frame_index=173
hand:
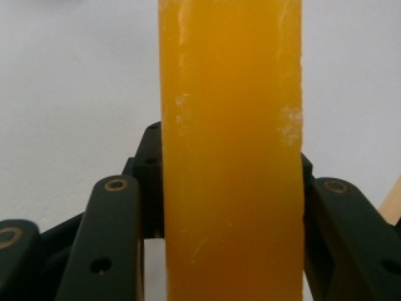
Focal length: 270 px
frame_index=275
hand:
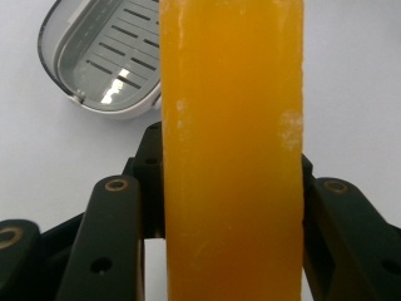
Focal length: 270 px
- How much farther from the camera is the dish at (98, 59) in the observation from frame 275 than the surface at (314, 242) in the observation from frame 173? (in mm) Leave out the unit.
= 112
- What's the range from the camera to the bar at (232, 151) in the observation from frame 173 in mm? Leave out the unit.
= 69
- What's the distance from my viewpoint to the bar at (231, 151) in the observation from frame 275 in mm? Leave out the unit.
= 70
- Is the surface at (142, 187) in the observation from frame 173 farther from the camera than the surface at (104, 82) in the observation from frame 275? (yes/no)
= no
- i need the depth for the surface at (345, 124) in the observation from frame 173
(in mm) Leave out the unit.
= 196
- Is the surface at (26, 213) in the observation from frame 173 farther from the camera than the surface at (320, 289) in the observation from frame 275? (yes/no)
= yes
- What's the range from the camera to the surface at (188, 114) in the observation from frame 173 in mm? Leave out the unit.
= 68
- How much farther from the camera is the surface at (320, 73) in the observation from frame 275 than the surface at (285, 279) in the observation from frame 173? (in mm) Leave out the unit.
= 161
